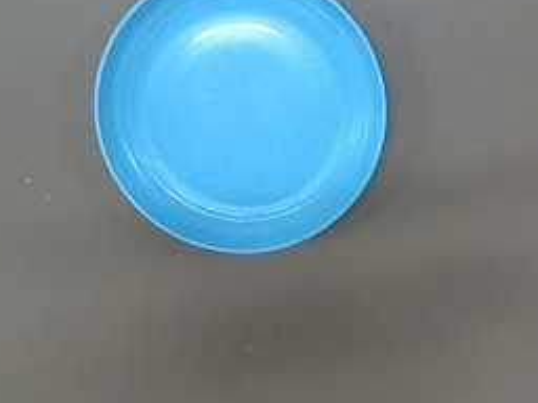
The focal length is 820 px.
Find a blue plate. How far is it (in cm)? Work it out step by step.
Location: (240, 99)
Edge pixels: (95, 109), (385, 109)
Apparent size = 385 - 95 = 290 px
Real size: about 19.7 cm
Depth = focal length * real size / apparent size = 820 * 19.7 / 290 = 55.7 cm
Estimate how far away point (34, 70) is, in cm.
56.7
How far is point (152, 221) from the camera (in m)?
0.57
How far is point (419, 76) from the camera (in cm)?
57.5
